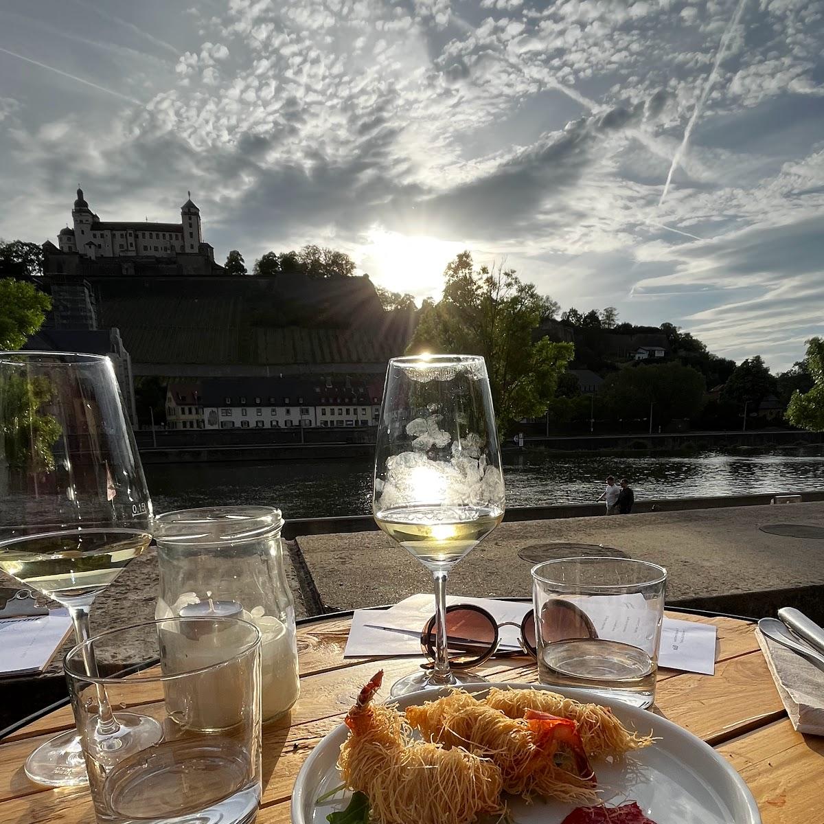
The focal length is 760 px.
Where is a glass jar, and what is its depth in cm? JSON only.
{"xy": [234, 584], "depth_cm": 47.1}
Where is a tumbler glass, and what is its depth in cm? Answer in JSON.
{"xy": [600, 626], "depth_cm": 47.6}
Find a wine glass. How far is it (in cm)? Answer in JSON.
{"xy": [437, 476], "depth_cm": 52.3}
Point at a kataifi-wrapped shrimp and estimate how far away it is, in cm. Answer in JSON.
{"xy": [512, 745], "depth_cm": 37.0}
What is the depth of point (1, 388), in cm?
44.2
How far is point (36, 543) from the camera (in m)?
0.453
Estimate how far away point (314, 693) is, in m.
0.521
